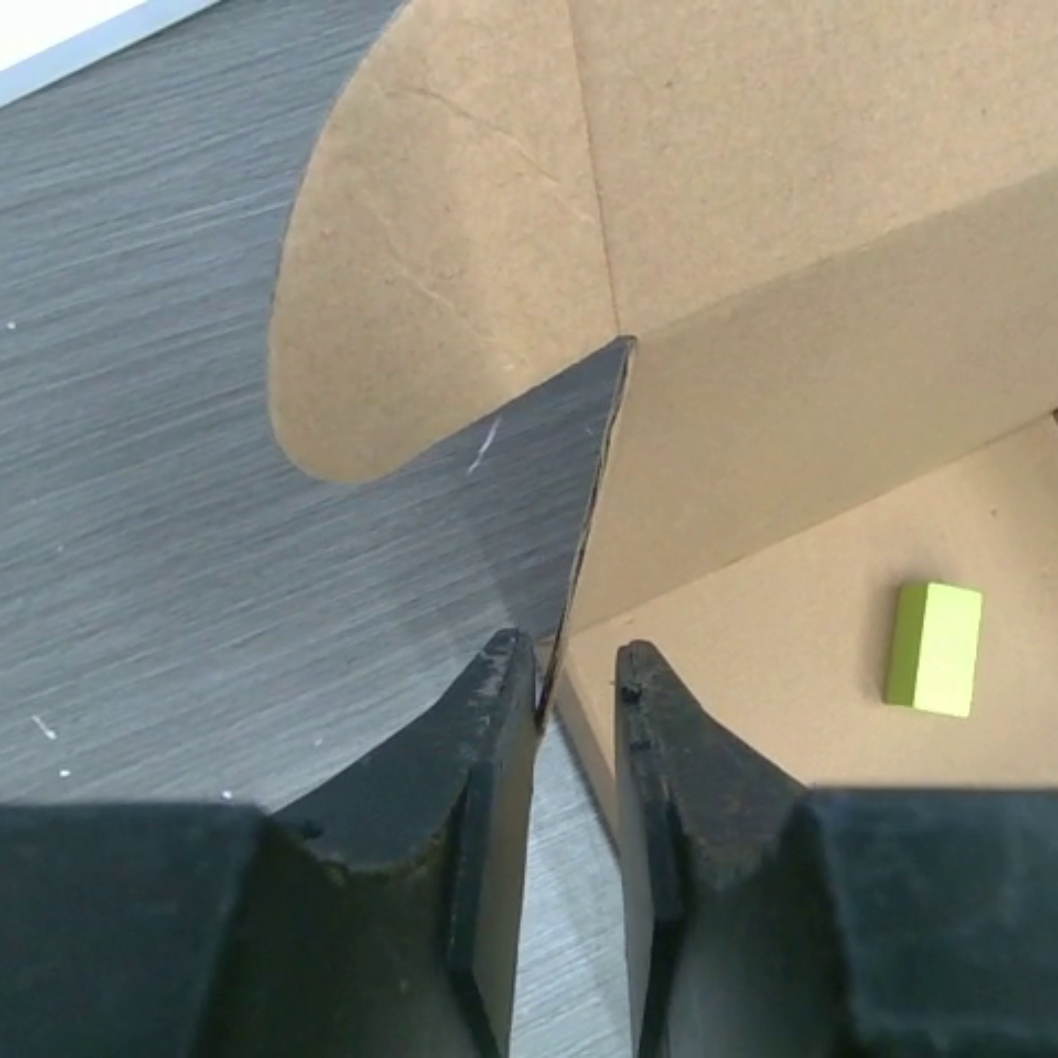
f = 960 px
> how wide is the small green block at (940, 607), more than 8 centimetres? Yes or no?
No
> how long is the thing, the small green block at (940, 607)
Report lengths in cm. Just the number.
5.0
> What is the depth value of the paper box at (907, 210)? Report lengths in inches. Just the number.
5.6
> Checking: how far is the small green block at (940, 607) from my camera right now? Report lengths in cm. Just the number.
38.3
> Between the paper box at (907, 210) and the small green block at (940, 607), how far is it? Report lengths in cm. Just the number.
27.1
